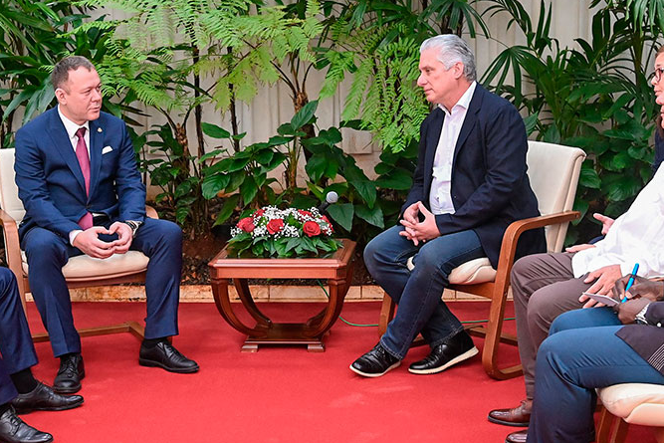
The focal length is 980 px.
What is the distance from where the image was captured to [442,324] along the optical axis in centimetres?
432

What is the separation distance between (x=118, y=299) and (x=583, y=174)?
2.62 meters

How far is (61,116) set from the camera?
446 cm

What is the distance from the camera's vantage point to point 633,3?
479 centimetres

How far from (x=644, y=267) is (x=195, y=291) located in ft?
9.39

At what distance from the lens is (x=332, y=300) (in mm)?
4516

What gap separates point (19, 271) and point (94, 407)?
85 cm

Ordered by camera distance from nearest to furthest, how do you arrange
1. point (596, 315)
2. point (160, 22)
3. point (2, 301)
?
point (596, 315), point (2, 301), point (160, 22)

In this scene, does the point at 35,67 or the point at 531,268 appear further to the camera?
the point at 35,67

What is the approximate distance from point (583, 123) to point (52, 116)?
2755mm

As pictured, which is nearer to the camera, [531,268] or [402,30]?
[531,268]

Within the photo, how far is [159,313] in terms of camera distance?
4342mm

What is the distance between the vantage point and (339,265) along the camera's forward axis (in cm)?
441

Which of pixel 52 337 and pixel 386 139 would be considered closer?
pixel 52 337

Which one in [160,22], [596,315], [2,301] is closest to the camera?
[596,315]

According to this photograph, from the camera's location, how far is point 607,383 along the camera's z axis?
2.67 meters

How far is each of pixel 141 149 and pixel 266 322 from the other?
1.35 meters

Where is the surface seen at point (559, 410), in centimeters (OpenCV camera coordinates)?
(63, 52, 269)

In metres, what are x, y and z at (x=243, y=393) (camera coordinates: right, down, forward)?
(-0.36, 0.70, 4.00)

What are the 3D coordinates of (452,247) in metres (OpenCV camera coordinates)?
(0.50, 0.11, 4.10)

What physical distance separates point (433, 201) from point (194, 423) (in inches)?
59.0

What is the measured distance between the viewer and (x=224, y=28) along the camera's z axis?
16.4 ft

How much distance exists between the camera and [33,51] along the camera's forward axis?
17.4ft
